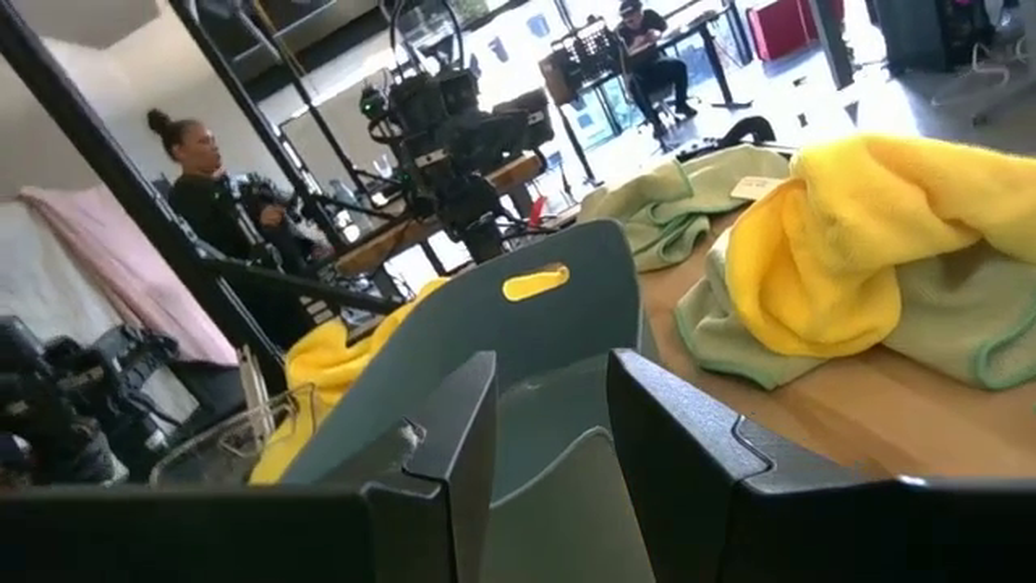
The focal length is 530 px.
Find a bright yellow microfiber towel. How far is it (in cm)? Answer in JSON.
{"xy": [886, 201], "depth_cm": 25.9}
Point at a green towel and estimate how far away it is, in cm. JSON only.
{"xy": [664, 203], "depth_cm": 59.7}
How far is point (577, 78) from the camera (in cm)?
424.9
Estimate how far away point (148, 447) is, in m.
0.795
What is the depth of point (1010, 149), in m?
1.943
